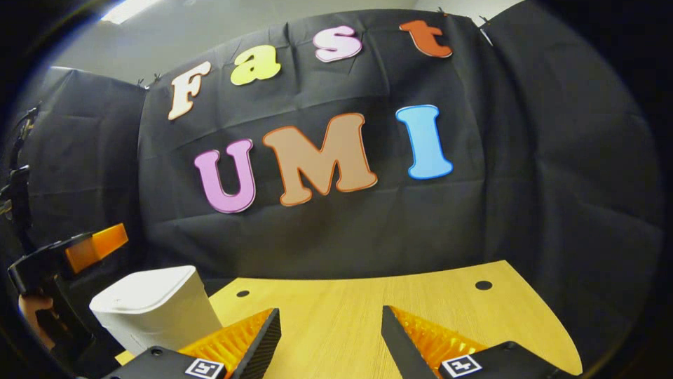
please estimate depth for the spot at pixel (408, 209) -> That's 77.5 centimeters.
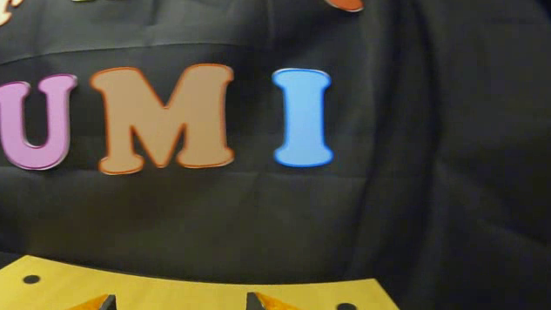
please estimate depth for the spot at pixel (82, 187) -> That's 62.6 centimeters.
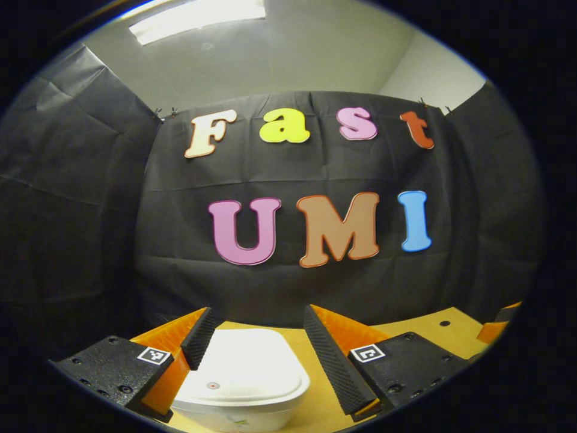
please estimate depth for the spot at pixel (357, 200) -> That's 71.4 centimeters.
